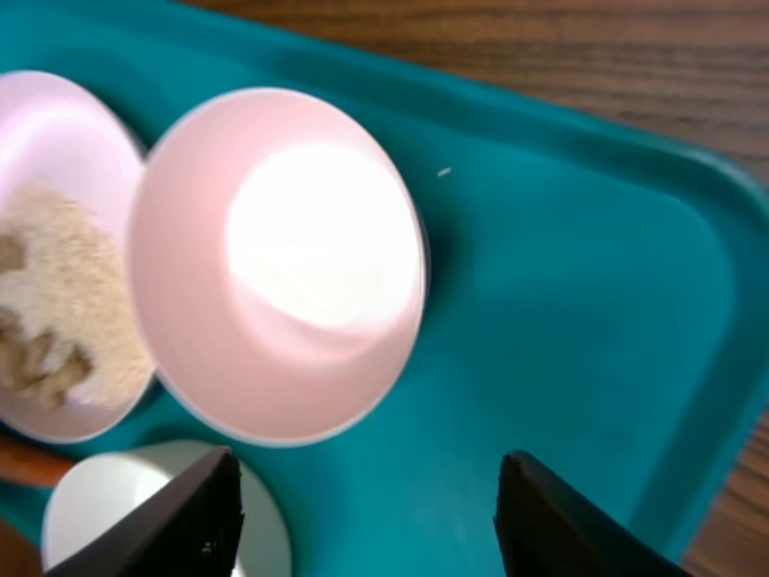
the teal tray at pixel 619,297 sideways correction - Right by 8.3cm
remaining stroke from the fingertips to the teal tray at pixel 619,297 - 8.4cm
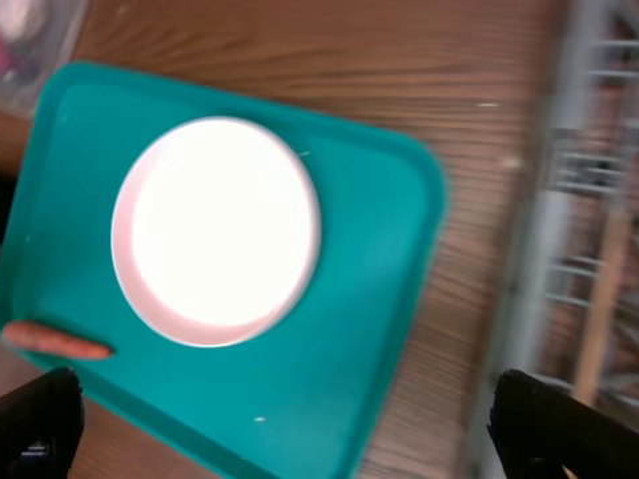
the teal tray at pixel 265,405 sideways correction - Left by 1.9cm
remaining stroke from the fingertips to the teal tray at pixel 265,405 - 19.5cm
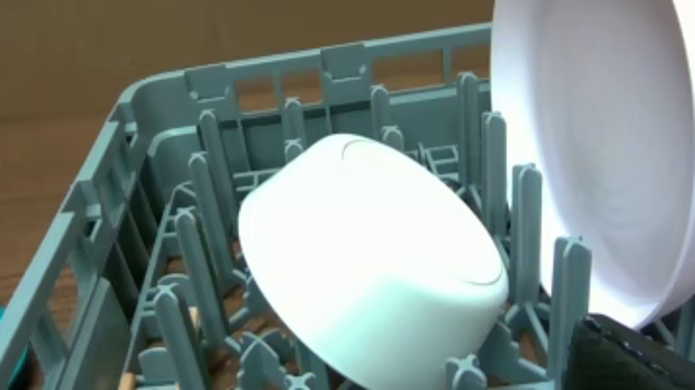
the small white cup at pixel 371,253 sideways correction - Right by 3.7cm
remaining stroke from the fingertips to the small white cup at pixel 371,253 - 11.2cm
